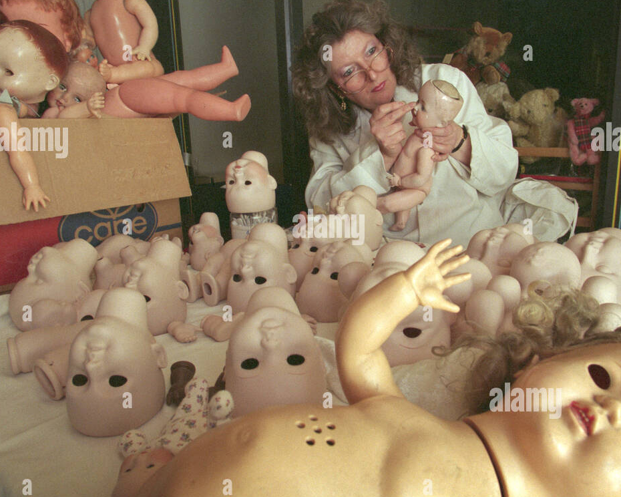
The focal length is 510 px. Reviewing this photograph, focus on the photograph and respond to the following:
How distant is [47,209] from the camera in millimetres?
1567

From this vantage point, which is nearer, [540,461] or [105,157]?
[540,461]

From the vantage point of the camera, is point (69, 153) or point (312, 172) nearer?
point (69, 153)

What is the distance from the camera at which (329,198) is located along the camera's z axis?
2.00m

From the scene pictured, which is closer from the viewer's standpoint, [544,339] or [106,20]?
[544,339]

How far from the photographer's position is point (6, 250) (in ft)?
5.17

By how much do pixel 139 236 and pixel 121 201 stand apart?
189 millimetres

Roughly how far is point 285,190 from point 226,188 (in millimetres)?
797

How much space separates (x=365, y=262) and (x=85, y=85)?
1.15m

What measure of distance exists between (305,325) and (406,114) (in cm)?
120

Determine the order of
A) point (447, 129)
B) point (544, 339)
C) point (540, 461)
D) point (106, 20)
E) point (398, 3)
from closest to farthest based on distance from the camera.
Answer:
point (540, 461) < point (544, 339) < point (447, 129) < point (106, 20) < point (398, 3)

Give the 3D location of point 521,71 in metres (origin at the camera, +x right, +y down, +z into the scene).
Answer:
(0.91, -0.76, 2.16)

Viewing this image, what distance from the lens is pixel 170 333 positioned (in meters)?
1.22

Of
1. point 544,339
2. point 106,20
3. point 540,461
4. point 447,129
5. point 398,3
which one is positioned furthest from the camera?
point 398,3

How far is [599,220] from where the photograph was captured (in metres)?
1.81

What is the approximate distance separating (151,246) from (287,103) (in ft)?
4.10

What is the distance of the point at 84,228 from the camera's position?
174cm

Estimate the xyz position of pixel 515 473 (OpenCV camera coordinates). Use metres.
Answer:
(0.23, 0.25, 0.56)

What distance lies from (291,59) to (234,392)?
1.87 metres

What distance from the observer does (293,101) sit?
7.82ft

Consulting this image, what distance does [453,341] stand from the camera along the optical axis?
98cm

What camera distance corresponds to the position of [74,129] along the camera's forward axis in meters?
1.64

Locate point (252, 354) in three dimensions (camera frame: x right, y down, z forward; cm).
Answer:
(-9, 17, 83)
